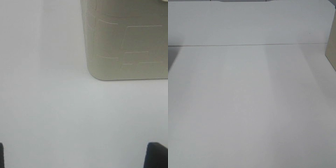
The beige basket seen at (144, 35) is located 25.0cm from the end effector's fingertips.
